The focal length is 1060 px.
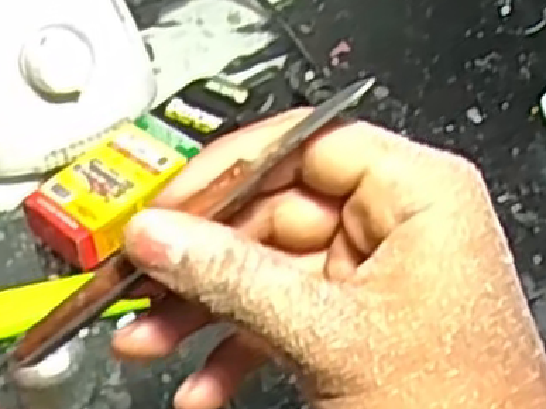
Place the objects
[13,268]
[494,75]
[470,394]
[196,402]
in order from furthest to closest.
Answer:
[494,75] > [13,268] > [196,402] > [470,394]

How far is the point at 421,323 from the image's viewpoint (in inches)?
10.95

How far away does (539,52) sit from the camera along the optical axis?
568 millimetres

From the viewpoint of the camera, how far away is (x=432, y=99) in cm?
54.9

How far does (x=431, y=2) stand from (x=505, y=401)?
1.202ft

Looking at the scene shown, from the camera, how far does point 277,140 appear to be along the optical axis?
0.30 meters

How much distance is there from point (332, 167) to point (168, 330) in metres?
0.07

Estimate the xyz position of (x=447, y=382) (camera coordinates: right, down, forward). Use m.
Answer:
(0.046, 0.047, 0.276)

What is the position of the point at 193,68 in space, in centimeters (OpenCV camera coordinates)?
(-4.2, -7.3, 56.9)

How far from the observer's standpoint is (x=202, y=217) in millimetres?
302

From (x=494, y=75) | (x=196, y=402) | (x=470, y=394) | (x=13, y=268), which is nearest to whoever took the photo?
(x=470, y=394)

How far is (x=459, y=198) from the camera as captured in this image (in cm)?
29.3

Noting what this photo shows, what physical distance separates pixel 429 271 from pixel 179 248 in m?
0.07

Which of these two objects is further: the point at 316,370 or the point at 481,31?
the point at 481,31

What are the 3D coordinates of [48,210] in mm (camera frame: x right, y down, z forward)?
(-98, 3, 473)

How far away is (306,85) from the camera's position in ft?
1.77

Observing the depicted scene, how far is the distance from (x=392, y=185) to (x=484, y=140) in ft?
0.80

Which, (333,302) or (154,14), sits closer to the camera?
(333,302)

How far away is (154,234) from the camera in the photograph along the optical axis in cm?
29.4

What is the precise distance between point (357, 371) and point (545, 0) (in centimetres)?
39.5

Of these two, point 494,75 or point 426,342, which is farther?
point 494,75

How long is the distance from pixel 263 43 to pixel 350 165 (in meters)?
0.30

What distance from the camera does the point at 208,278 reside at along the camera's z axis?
0.953 feet
